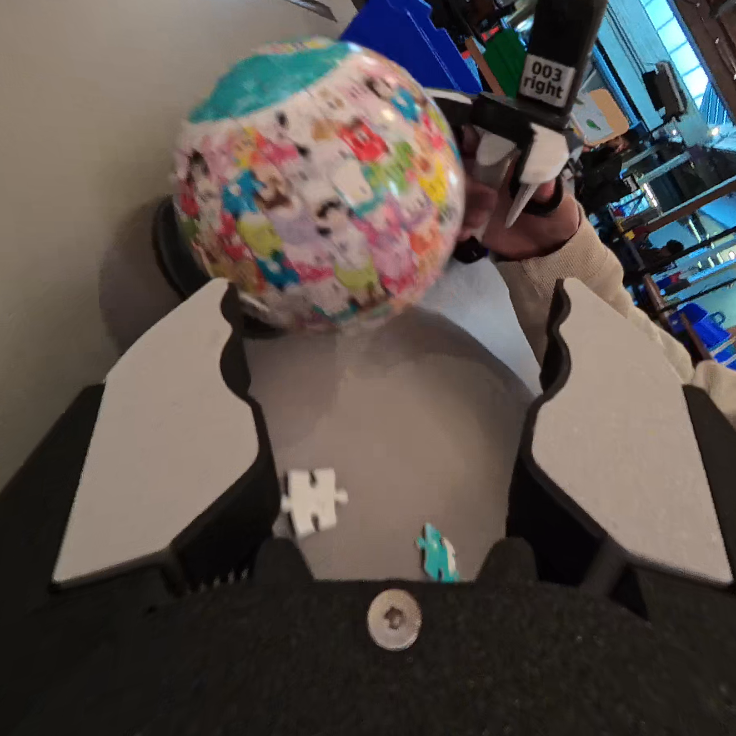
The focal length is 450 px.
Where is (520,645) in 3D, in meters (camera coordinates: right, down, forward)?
(0.016, 0.028, 0.050)

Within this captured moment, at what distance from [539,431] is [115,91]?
0.879 ft

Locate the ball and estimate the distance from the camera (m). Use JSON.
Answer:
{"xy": [319, 185], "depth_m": 0.144}

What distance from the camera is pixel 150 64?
0.25m

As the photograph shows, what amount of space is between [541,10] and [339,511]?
344 millimetres

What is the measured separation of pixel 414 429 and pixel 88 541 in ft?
0.83

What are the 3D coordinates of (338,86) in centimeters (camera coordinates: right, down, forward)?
(-1.0, -9.7, 14.3)

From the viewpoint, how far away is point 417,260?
17.2 cm

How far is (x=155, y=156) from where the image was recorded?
0.23 meters

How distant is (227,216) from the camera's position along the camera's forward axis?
6.05 inches

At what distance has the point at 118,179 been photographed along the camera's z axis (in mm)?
207

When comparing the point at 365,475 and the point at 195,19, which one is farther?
the point at 195,19

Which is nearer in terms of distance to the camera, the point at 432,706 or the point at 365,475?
the point at 432,706

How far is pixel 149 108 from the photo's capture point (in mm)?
239

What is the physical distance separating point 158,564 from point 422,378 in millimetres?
289

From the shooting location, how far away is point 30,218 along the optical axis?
6.84 inches

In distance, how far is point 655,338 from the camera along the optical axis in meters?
0.41
